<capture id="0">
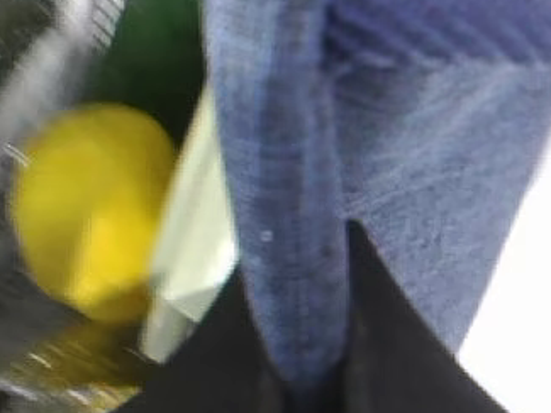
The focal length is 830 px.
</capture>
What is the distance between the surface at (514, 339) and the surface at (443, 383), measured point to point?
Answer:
18.1 cm.
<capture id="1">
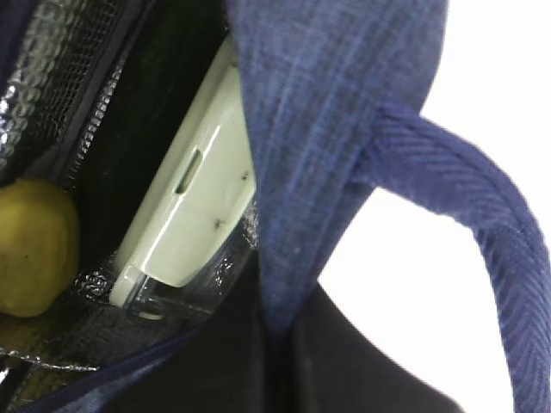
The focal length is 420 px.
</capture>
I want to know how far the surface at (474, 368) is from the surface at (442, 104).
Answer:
18.9 cm.
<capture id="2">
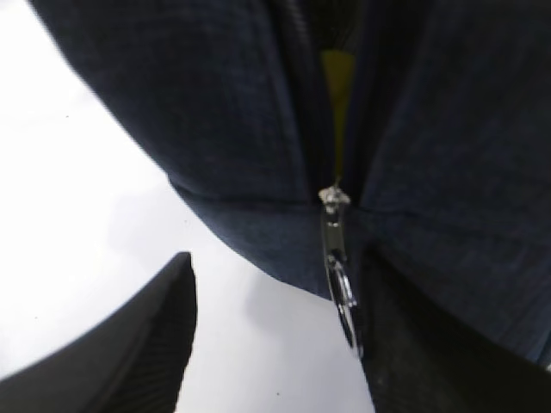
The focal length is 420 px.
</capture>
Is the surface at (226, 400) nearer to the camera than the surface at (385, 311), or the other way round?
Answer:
The surface at (385, 311).
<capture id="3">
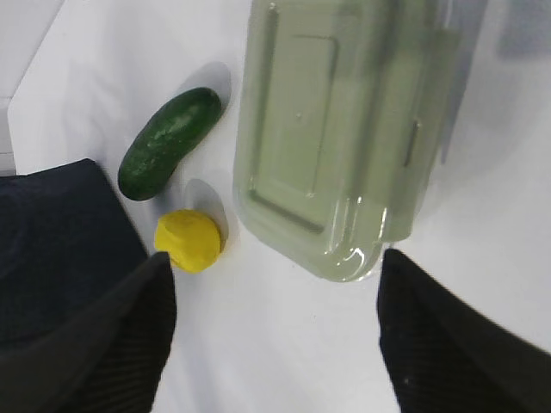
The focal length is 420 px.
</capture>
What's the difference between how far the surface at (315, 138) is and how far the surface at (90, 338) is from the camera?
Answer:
11.0 cm.
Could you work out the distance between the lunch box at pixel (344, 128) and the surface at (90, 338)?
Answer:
12.6 cm.
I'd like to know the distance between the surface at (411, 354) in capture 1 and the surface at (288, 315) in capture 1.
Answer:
25.4 cm.
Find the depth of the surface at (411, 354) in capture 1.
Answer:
30.2 cm.
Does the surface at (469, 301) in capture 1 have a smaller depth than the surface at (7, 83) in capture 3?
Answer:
Yes.
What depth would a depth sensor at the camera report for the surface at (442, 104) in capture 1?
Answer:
27.8 cm.
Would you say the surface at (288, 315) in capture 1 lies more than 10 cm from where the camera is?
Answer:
No.
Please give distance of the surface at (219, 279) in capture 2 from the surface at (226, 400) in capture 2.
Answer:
4.9 cm.
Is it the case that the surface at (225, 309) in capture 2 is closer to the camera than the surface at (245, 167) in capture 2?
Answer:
No.
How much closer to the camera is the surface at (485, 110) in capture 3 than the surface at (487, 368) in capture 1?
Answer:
12.0 cm.
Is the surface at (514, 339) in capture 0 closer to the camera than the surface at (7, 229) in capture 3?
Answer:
Yes.
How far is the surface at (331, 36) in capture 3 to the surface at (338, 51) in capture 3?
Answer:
0.8 cm.
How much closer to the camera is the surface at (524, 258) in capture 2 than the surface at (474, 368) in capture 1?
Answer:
21.6 cm.
